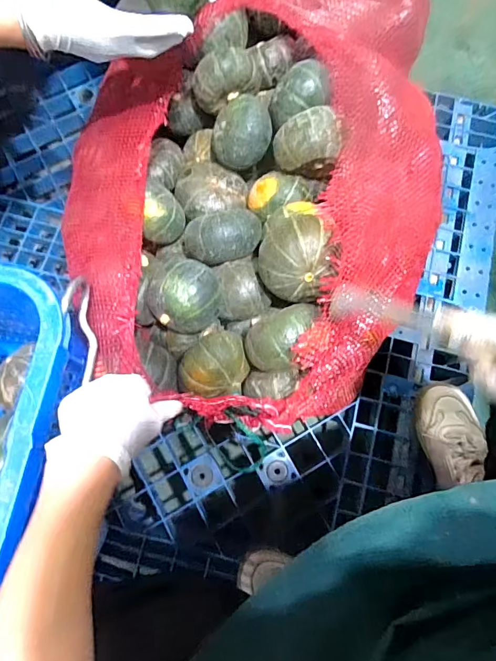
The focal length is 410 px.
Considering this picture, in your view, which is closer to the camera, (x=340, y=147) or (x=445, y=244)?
(x=340, y=147)

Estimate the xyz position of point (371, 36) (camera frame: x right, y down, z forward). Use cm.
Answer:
(16.8, -40.0, 55.3)

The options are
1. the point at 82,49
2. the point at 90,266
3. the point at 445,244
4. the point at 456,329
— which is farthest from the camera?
the point at 445,244

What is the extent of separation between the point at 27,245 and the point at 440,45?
1034 mm

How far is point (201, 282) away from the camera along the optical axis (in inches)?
17.63

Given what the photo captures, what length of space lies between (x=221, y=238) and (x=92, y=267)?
0.165m

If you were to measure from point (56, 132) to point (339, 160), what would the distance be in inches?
22.23

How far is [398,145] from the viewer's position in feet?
1.692

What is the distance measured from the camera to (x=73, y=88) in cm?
77.5

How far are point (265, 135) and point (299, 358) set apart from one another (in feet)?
0.996

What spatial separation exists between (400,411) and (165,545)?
41.4 cm

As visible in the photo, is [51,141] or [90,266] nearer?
[90,266]

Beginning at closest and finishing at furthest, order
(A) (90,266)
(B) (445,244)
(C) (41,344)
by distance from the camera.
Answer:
(C) (41,344) < (A) (90,266) < (B) (445,244)

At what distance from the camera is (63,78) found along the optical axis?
778 millimetres

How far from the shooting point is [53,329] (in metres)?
0.370

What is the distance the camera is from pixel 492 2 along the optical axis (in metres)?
0.985

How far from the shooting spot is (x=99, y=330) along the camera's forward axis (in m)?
0.473

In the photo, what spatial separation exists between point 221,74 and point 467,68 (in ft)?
2.589

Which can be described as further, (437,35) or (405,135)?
(437,35)

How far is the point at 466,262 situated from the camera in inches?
27.58

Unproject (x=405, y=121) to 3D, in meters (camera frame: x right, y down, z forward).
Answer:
(0.202, -0.267, 0.521)

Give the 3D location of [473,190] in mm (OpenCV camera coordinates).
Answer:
(405, -251, 731)

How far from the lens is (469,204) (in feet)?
2.383
